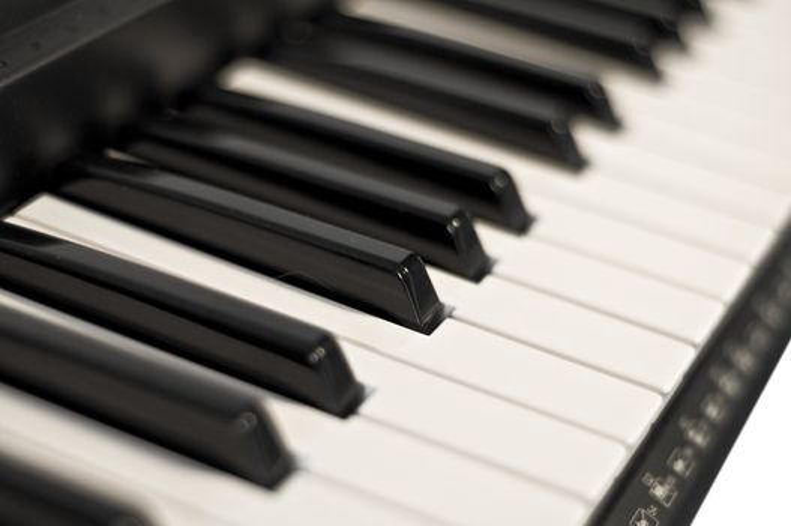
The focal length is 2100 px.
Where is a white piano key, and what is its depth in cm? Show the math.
Location: (418, 350)
Opposite edges: (21, 211), (647, 418)
Span in pixels = √((647 - 21)² + (418 - 211)²) = 659 px
Real span ≈ 11.9 cm
Depth = focal length × real span / span in pixels = 2100 × 11.9 / 659 = 37.9 cm
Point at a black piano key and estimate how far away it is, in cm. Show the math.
Location: (264, 239)
Opposite edges: (69, 170), (442, 305)
Span in pixels = √((442 - 69)² + (305 - 170)²) = 397 px
Real span ≈ 7.4 cm
Depth = focal length × real span / span in pixels = 2100 × 7.4 / 397 = 39.1 cm
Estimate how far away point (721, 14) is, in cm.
55.0
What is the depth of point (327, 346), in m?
0.35
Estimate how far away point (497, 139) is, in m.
0.46
